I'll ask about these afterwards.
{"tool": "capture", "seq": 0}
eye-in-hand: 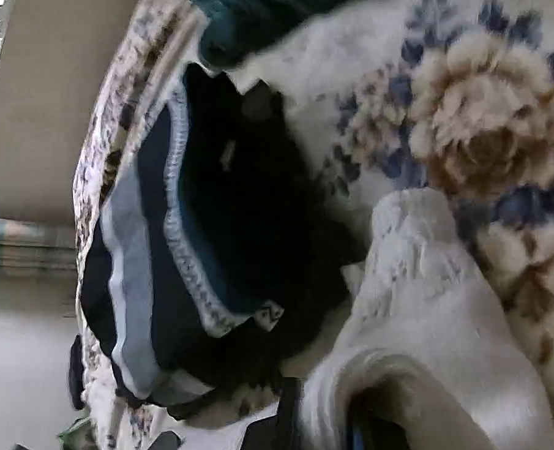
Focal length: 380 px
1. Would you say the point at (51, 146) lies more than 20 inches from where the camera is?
yes
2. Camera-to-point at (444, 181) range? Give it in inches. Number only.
8.4
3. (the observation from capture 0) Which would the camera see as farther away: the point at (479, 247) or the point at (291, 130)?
point at (291, 130)
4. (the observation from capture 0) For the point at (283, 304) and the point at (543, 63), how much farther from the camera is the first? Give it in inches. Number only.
3.3
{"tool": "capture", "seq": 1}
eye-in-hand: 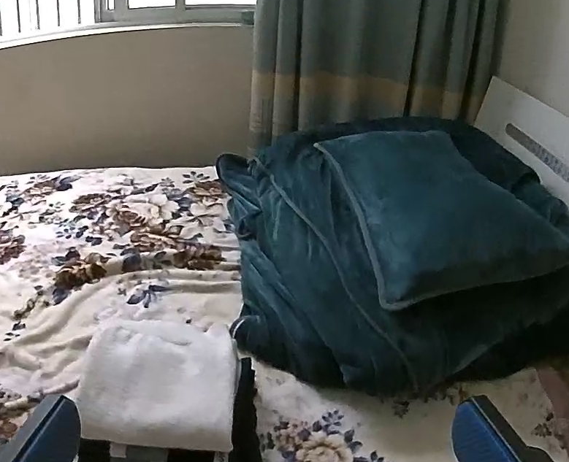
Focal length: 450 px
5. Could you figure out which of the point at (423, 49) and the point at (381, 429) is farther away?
point at (423, 49)
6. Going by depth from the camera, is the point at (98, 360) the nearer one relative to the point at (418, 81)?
yes
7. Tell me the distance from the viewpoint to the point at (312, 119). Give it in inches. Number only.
60.4
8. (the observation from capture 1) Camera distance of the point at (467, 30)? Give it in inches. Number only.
54.3
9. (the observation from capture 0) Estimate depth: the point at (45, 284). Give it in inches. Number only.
66.8
